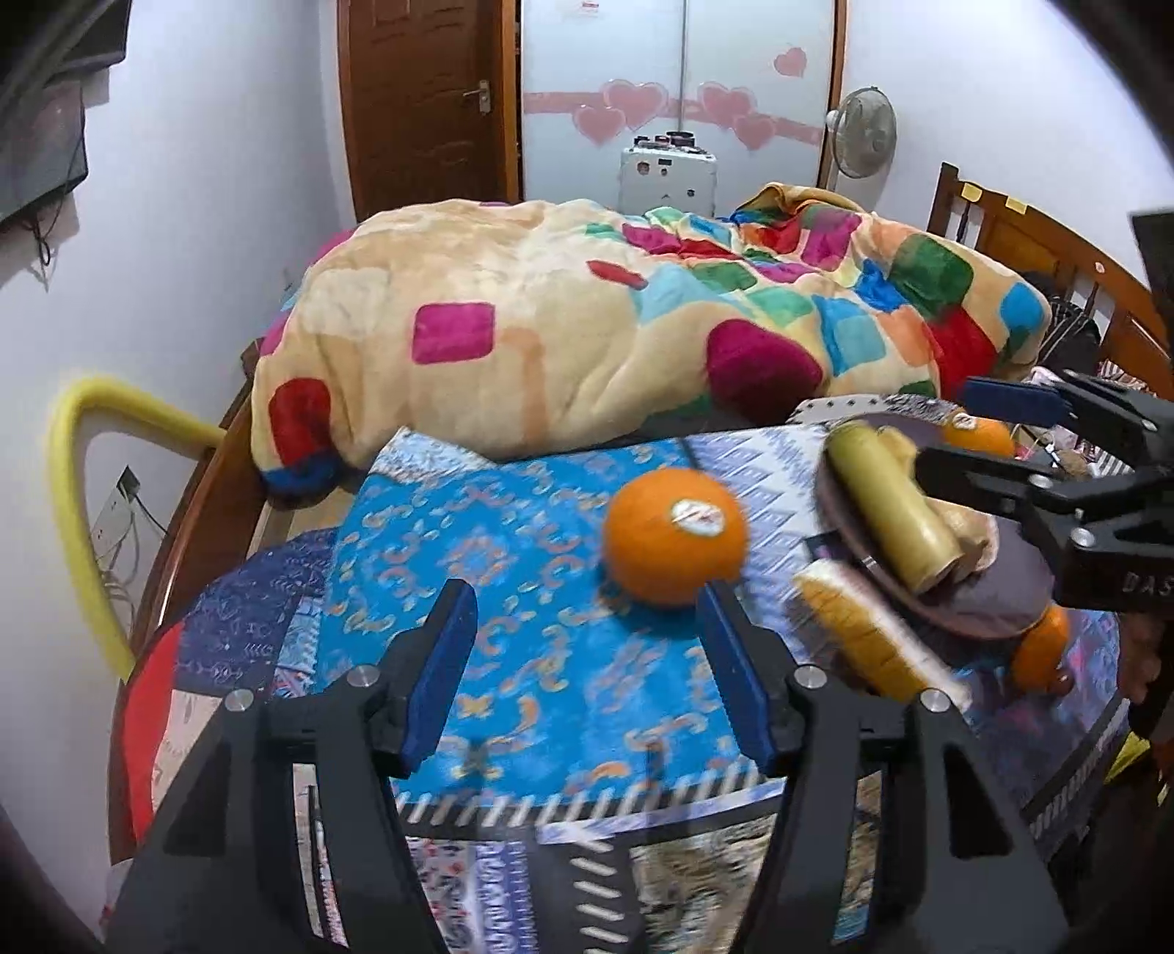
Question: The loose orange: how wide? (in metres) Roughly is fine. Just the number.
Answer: 0.06

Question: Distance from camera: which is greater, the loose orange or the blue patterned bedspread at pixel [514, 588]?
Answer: blue patterned bedspread

